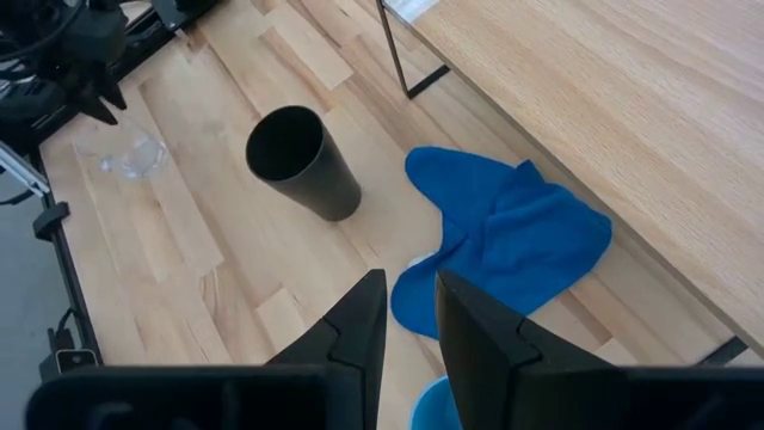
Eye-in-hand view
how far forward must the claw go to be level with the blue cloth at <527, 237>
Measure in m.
0.240 meters
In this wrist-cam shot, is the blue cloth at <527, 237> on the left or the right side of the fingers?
Right
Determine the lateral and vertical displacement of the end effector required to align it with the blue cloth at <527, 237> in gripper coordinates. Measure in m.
Right: 0.128 meters, then down: 0.089 meters
